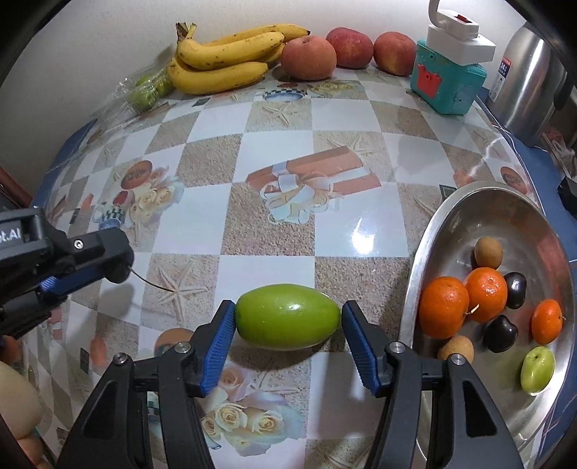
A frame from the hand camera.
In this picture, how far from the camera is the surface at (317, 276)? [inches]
5.5
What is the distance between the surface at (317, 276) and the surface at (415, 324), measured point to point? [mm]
71
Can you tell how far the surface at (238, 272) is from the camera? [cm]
14.7
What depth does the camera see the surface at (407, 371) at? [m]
0.059
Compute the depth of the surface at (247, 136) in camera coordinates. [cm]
19.1
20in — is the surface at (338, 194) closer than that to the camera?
Yes
